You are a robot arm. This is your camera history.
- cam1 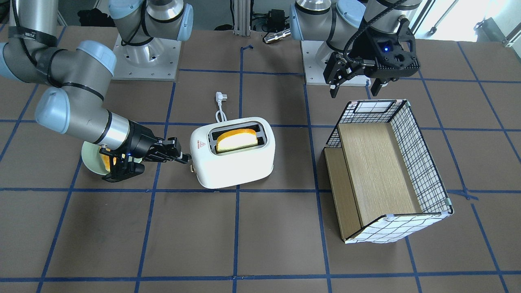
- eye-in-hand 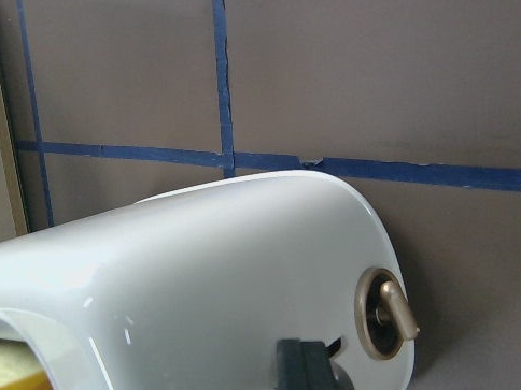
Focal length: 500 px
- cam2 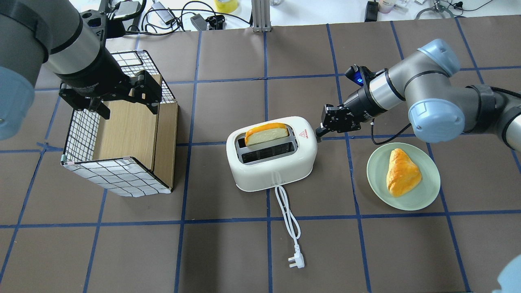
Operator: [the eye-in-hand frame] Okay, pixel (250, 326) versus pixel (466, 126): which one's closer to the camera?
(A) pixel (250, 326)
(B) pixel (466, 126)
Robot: (A)
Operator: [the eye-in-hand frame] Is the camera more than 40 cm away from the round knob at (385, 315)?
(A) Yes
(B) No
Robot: (B)
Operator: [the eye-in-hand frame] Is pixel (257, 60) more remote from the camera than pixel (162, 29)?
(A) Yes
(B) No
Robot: (B)
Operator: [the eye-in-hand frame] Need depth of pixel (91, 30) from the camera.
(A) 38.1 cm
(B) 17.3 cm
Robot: (A)
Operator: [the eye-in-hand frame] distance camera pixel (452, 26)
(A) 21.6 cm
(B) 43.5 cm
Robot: (A)
